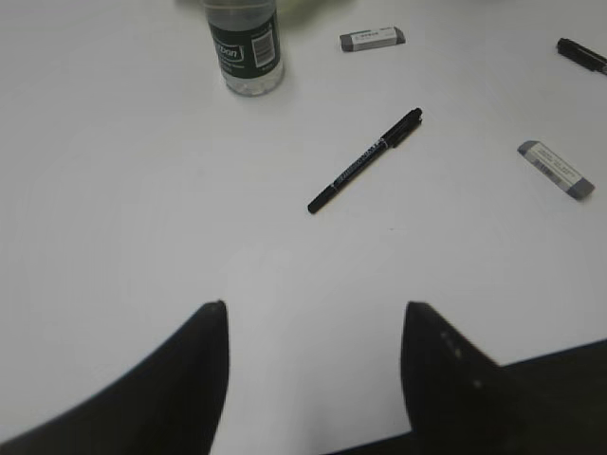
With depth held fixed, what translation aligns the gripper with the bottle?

5.4 centimetres to the left, 6.2 centimetres up.

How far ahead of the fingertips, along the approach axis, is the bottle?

30.9 centimetres.

